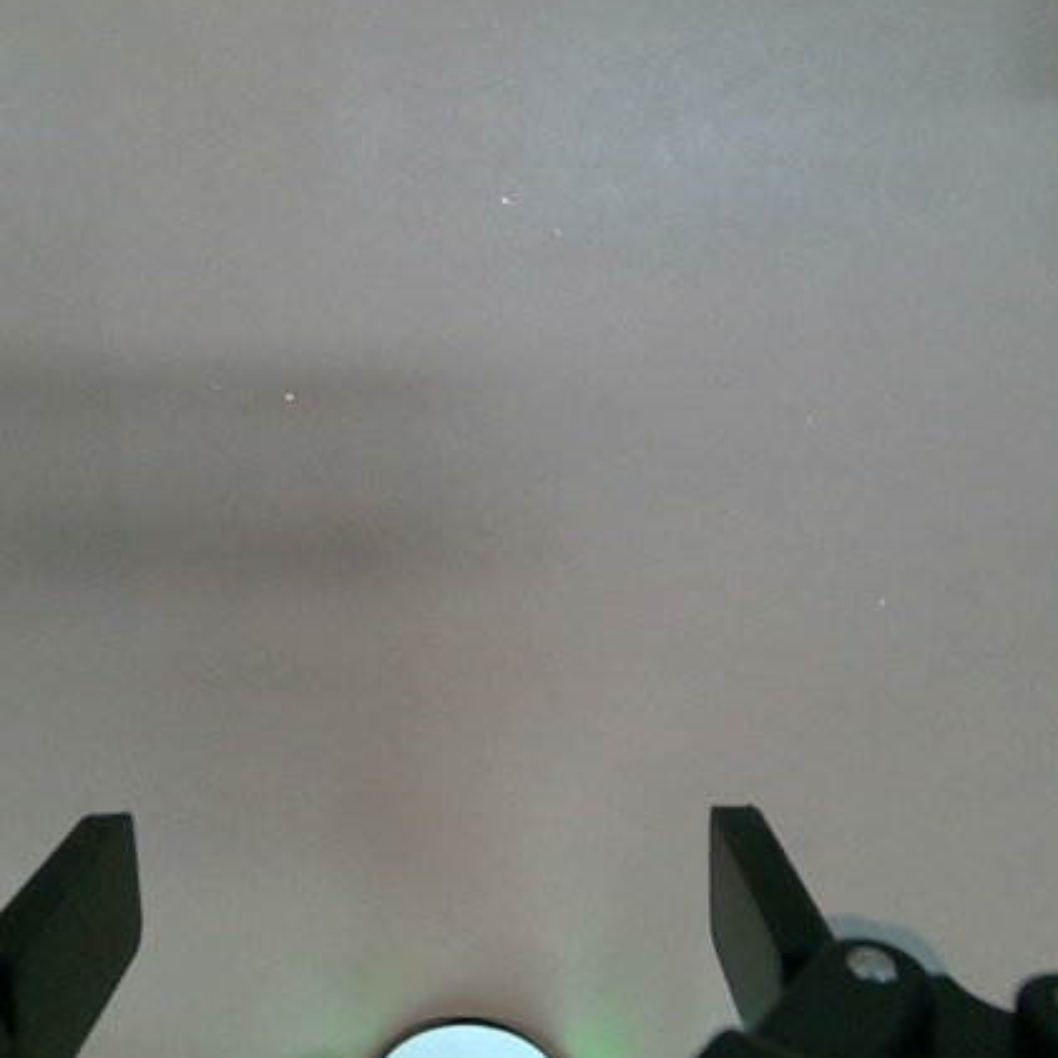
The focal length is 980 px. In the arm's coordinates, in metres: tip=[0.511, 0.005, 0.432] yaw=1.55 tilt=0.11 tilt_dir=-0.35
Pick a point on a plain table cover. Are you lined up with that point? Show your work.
Plain table cover: at (483, 370)
Going straight down, the gripper lands at: (489, 412)
Gap right in the picture ≈ -0.004 m
Gap up in the picture ≈ 0.025 m
Picture right, in the arm's axes = (cos(yaw), sin(yaw)) = (cos(1.55), sin(1.55)) = (0.021, 1.000)
Picture up, in the arm's axes = (-sin(yaw), cos(yaw)) = (-1.000, 0.021)
Move = gap right × picture right + gap up × picture up = -0.004 × (0.021, 1.000) + 0.025 × (-1.000, 0.021) = (-0.025, -0.003) m
Goal = tip + move = (0.511, 0.005) + (-0.025, -0.003) = (0.486, 0.002) m
Length of the move = √((-0.025)² + (-0.003)²) = 0.025 m
Lined up (within 0.02 m)? 0.025 ≥ 0.02, so no
